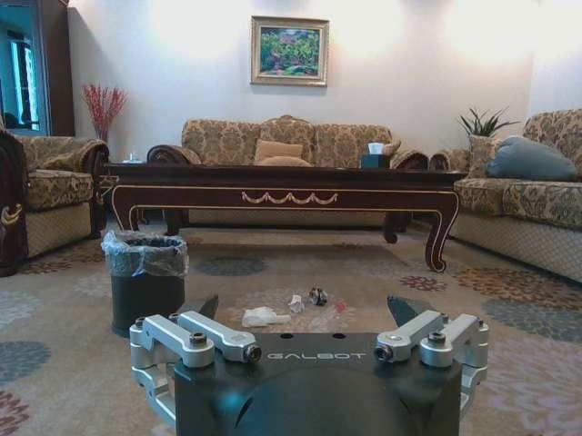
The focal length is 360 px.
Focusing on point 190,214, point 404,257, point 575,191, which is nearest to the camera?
point 575,191

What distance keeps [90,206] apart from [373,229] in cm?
214.1

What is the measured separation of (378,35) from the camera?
3.669m

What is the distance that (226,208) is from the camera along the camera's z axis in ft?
5.343

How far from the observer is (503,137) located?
377.1 centimetres

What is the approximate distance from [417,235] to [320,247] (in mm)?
954

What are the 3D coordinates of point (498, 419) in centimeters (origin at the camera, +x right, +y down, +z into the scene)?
(44.1, 41.4, 73.1)

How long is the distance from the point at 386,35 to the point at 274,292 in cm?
331.8

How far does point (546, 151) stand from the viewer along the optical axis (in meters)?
2.138

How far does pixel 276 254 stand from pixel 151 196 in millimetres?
786

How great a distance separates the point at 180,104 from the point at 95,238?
185.8cm

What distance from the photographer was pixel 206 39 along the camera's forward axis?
3.605m

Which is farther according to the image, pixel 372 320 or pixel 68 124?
pixel 68 124

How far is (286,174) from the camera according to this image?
1.684 meters

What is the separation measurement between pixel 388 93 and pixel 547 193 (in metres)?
2.434

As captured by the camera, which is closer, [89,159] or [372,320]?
[372,320]

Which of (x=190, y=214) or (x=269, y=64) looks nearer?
(x=190, y=214)

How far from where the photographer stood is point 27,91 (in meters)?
3.394

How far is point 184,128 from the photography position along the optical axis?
3462mm

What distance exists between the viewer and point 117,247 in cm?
103.3

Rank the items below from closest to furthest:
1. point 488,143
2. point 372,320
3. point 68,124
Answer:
point 372,320 → point 488,143 → point 68,124

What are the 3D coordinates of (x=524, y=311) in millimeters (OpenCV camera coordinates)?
(886, 339, 1312)

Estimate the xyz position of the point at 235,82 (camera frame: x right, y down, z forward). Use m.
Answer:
(-0.519, -1.429, 3.673)
